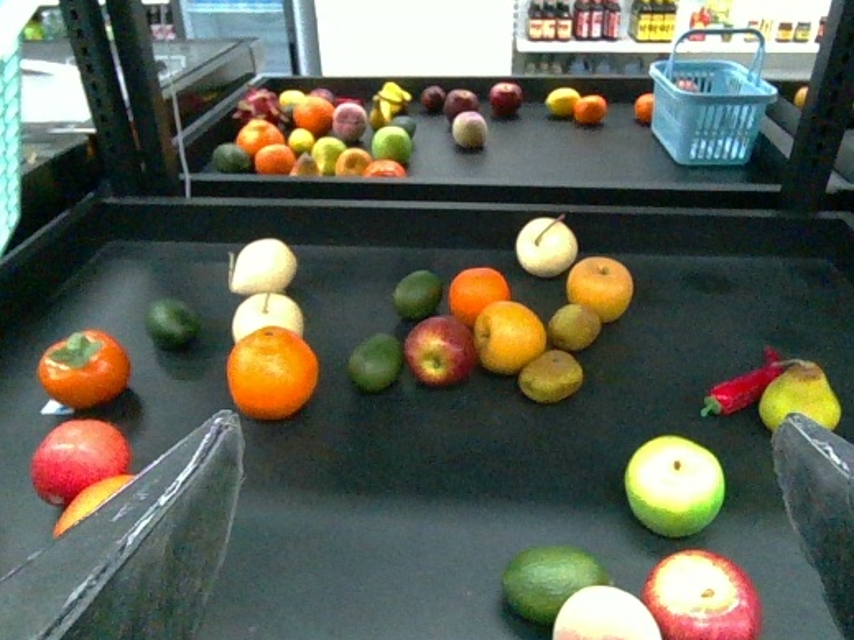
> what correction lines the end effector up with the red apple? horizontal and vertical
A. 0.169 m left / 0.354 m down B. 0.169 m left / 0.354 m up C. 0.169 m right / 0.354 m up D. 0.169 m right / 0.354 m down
D. 0.169 m right / 0.354 m down
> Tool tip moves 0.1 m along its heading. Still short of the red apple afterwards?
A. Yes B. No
A. Yes
